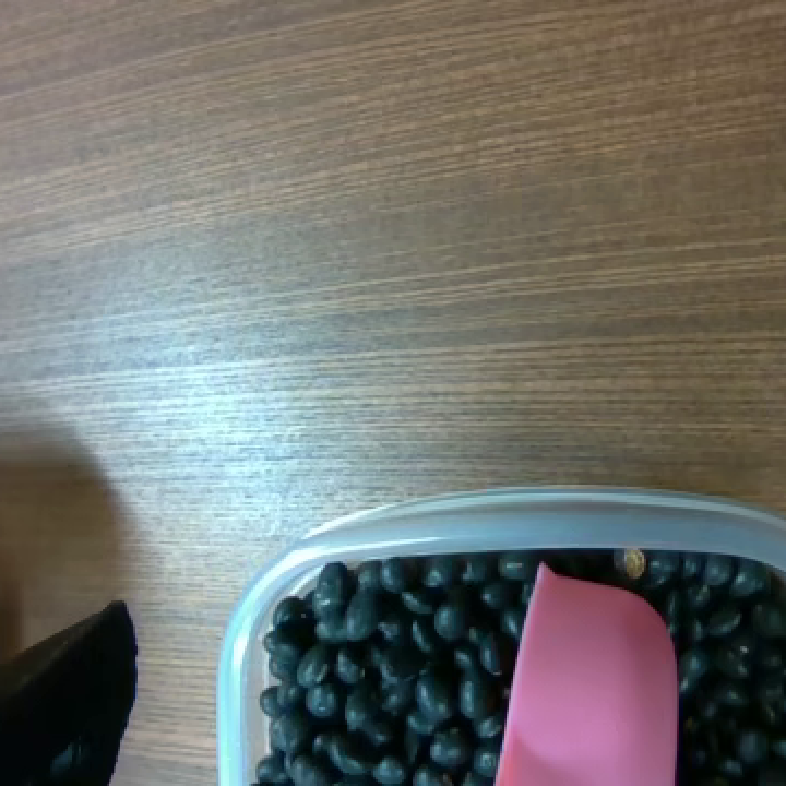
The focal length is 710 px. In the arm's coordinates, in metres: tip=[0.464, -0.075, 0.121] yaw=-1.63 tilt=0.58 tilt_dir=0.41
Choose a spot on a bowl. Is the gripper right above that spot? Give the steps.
Bowl: pixel (503, 520)
Spot straight below the gripper: (570, 569)
Offset right in the image: about -0.014 m
Offset up in the image: about 0.012 m
Image right, in the arm's axes = (cos(yaw), sin(yaw)) = (cos(-1.63), sin(-1.63)) = (-0.059, -0.998)
Image up, in the arm's axes = (-sin(yaw), cos(yaw)) = (0.998, -0.059)
Move = offset right * image right + offset up * image up = -0.014 * (-0.059, -0.998) + 0.012 * (0.998, -0.059) = (0.013, 0.013) m
Target = tip + move = (0.464, -0.075) + (0.013, 0.013) = (0.477, -0.062) m
Length of the move = sqrt(0.013^2 + 0.013^2) = 0.018 m
Lined up (within 0.02 m)? 0.018 < 0.02, so yes
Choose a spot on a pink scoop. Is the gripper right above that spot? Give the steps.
Pink scoop: pixel (590, 717)
Spot straight below the gripper: (570, 569)
Offset right in the image: about 0.008 m
Offset up in the image: about -0.026 m
Image right, in the arm's axes = (cos(yaw), sin(yaw)) = (cos(-1.63), sin(-1.63)) = (-0.059, -0.998)
Image up, in the arm's axes = (-sin(yaw), cos(yaw)) = (0.998, -0.059)
Move = offset right * image right + offset up * image up = 0.008 * (-0.059, -0.998) + (-0.026) * (0.998, -0.059) = (-0.026, -0.006) m
Target = tip + move = (0.464, -0.075) + (-0.026, -0.006) = (0.438, -0.081) m
Length of the move = sqrt((-0.026)^2 + (-0.006)^2) = 0.027 m
Lined up (within 0.02 m)? 0.027 >= 0.02, so no
